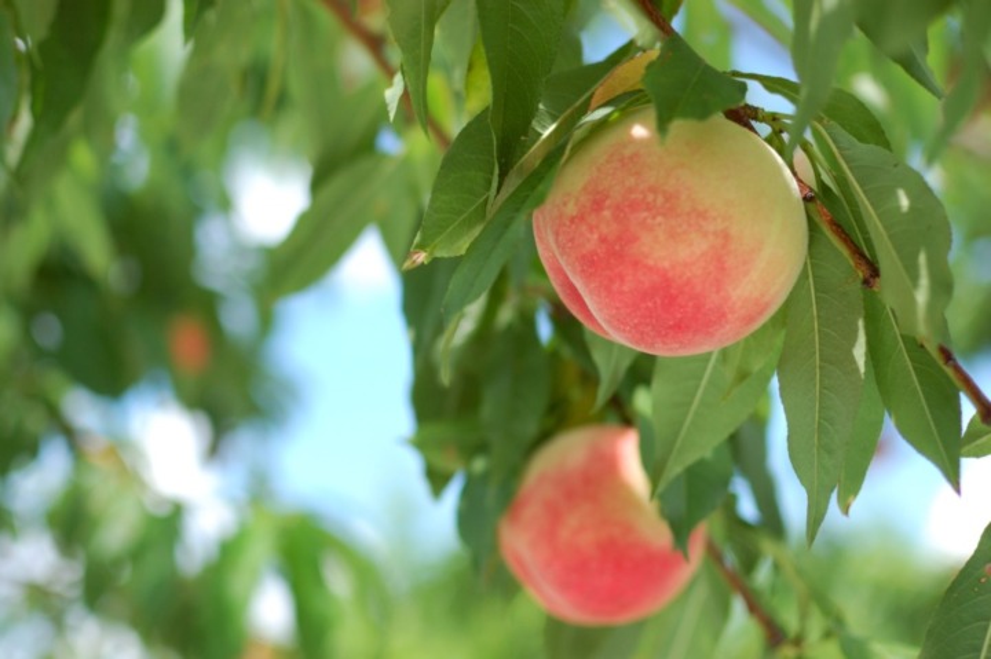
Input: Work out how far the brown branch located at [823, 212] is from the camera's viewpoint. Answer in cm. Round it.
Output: 57 cm
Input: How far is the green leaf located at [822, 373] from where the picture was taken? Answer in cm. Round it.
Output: 57 cm
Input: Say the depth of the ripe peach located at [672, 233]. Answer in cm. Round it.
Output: 55 cm
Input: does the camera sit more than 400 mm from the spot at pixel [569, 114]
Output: Yep
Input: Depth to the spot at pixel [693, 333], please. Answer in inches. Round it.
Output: 22 in
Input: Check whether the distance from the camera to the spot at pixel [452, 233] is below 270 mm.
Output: Nope
